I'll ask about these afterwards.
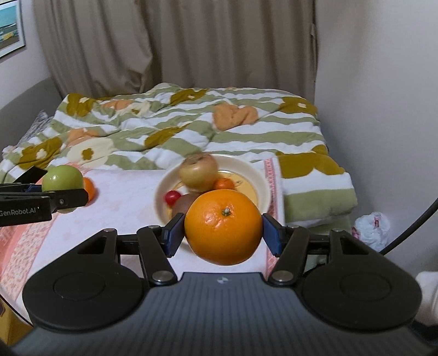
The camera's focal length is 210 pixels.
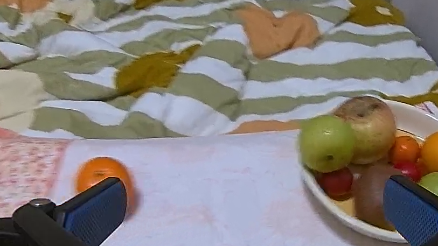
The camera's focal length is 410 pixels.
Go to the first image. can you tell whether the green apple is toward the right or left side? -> Left
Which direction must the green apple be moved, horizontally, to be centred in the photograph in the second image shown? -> Left
